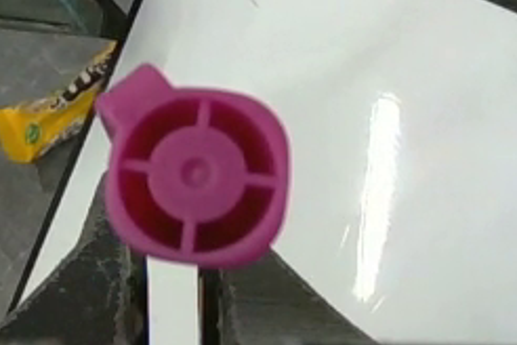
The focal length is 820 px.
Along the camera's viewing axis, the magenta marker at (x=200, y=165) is 8.1 centimetres out.
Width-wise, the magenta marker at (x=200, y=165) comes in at 1.7 centimetres.
